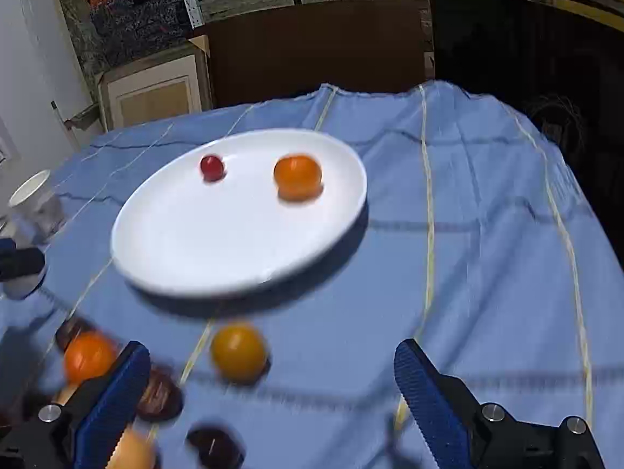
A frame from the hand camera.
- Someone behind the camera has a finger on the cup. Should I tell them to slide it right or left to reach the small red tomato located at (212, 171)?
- right
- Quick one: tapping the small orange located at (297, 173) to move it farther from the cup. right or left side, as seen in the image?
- left
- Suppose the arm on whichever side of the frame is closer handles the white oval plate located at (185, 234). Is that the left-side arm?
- yes
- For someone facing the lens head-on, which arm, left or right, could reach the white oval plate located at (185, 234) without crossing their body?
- right
